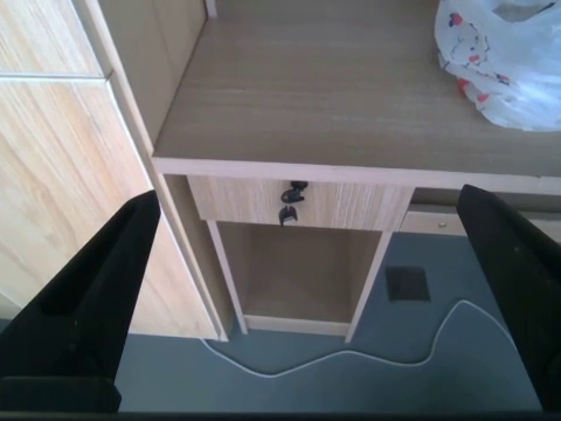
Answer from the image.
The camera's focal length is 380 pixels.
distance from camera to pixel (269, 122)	0.497 meters.
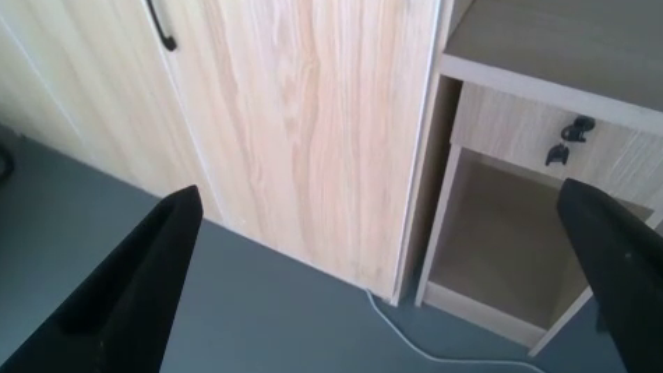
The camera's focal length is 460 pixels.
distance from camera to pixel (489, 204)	1.151 meters.
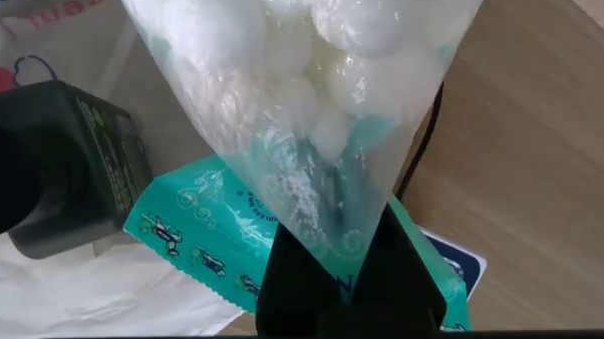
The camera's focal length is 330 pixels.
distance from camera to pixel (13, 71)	0.187 meters.
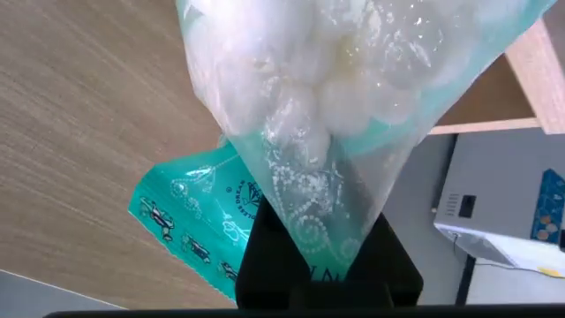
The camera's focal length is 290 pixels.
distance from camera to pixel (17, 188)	0.255 meters.
